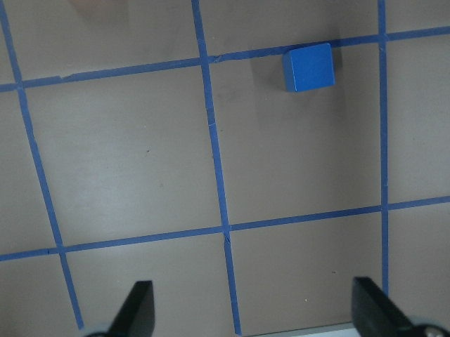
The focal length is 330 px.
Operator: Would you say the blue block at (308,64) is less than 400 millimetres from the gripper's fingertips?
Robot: Yes.
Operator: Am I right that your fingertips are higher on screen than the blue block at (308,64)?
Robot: No.
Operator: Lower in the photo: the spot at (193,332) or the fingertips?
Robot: The spot at (193,332).
